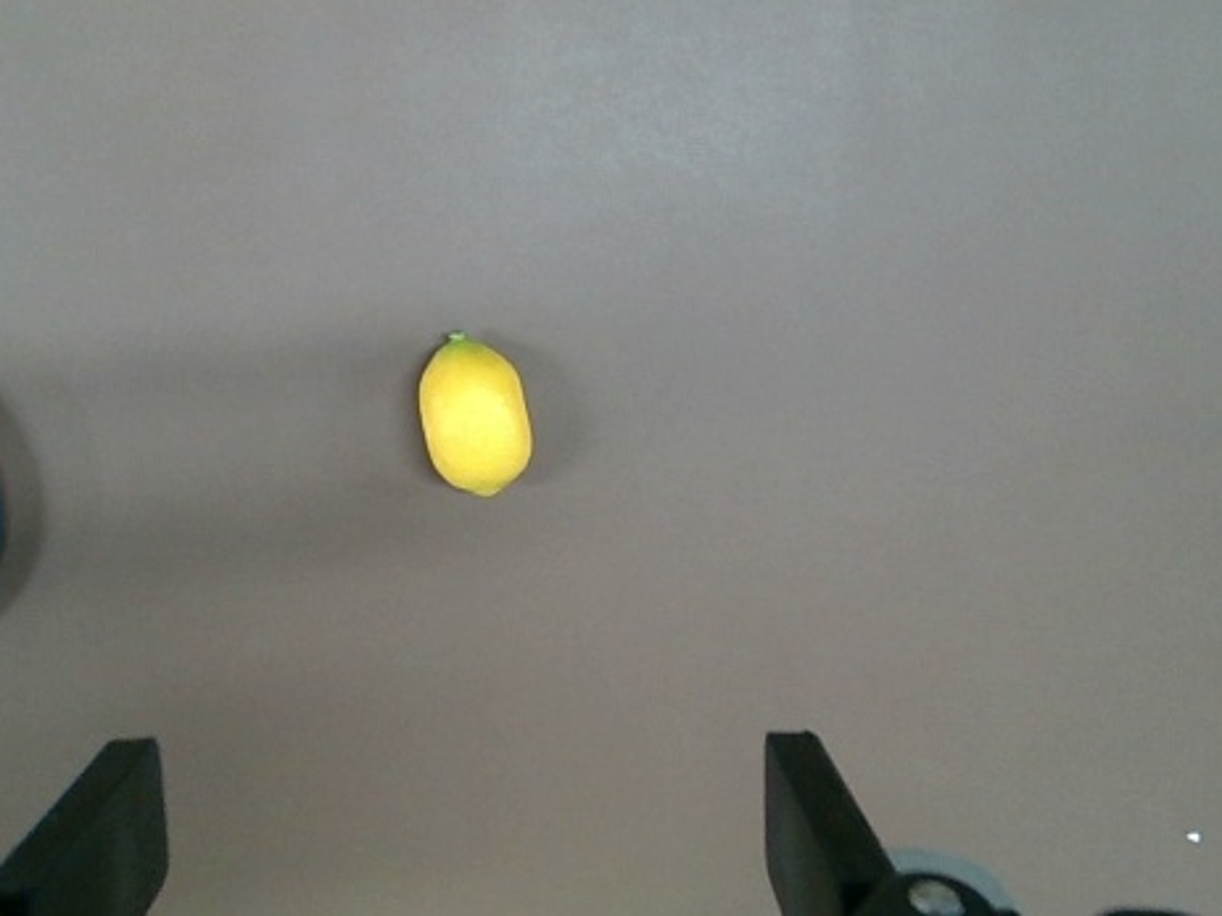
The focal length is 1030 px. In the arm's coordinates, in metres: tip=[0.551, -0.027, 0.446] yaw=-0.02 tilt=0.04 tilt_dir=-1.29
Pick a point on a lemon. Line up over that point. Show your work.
Lemon: pixel (479, 431)
Spot straight below the gripper: (498, 374)
Offset right in the image ≈ -0.010 m
Offset up in the image ≈ -0.029 m
Image right, in the arm's axes = (cos(yaw), sin(yaw)) = (cos(-0.02), sin(-0.02)) = (1.000, -0.020)
Image up, in the arm's axes = (-sin(yaw), cos(yaw)) = (0.020, 1.000)
Move = offset right * image right + offset up * image up = -0.010 * (1.000, -0.020) + (-0.029) * (0.020, 1.000) = (-0.011, -0.029) m
Goal = tip + move = (0.551, -0.027) + (-0.011, -0.029) = (0.540, -0.056) m
Distance to move = sqrt((-0.011)^2 + (-0.029)^2) = 0.031 m
Lined up before moving (within 0.02 m)? 0.031 >= 0.02, so no
